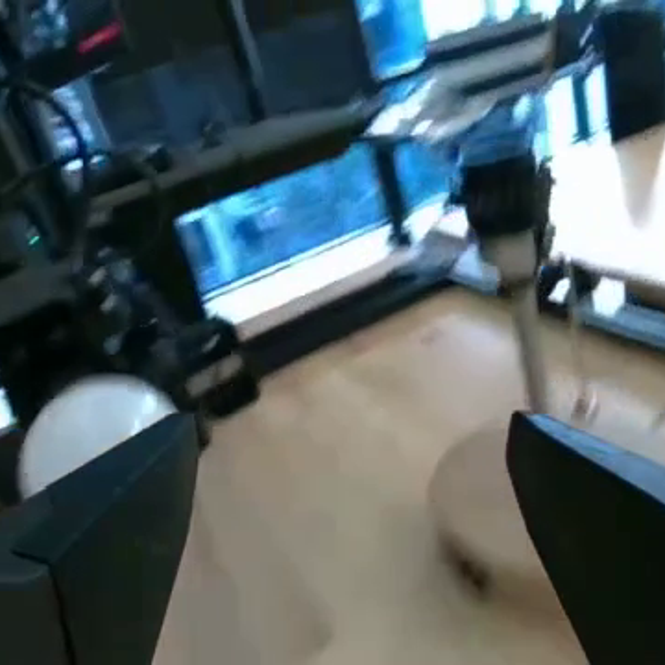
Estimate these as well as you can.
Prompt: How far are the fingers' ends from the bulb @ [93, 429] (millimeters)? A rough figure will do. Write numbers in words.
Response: one hundred thirty-seven millimetres

